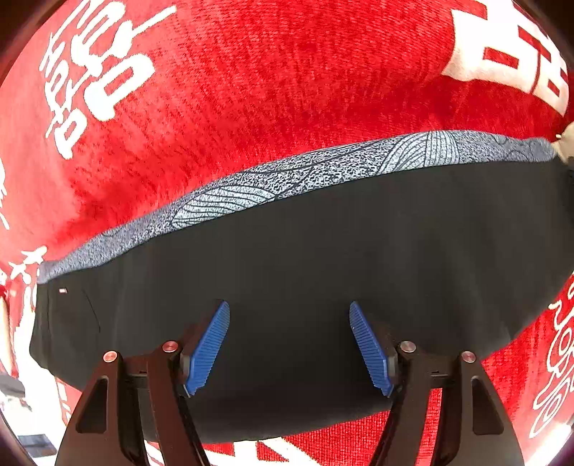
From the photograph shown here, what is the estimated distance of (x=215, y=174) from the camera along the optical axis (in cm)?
19.4

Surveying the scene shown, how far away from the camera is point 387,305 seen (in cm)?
12.5

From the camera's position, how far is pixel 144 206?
0.679 ft

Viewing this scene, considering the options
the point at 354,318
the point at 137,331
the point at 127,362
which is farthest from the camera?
the point at 137,331

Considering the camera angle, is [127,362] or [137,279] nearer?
[127,362]

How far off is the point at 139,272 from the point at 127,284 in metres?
0.021

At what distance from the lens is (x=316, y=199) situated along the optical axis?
0.167 m

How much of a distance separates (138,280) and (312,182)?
7.30 inches

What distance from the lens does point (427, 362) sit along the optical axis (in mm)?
62

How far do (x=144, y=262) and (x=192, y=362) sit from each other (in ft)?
0.518

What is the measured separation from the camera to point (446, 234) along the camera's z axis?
132mm

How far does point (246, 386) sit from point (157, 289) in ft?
0.370

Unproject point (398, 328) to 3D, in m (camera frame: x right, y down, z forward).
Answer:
(0.070, 0.051, 0.117)

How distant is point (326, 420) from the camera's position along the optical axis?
10.3 centimetres

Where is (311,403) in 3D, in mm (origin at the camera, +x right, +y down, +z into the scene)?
(16, 98, 110)

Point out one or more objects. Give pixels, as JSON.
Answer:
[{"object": "red blanket", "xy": [251, 100]}, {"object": "small white tag", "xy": [62, 290]}]

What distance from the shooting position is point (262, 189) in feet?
0.593
